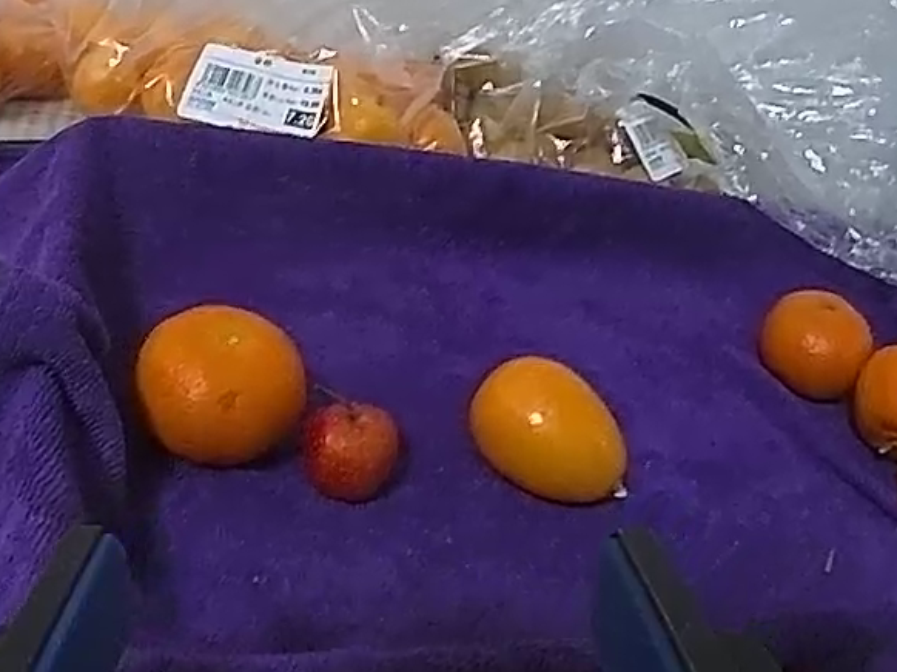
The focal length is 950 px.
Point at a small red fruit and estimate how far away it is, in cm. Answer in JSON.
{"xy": [350, 452], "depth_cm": 21.8}
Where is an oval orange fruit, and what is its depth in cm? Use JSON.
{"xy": [546, 429], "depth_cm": 22.8}
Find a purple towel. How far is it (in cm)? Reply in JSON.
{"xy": [453, 621], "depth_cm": 19.9}
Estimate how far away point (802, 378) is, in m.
0.304
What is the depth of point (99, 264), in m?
0.246
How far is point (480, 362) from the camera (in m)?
0.287
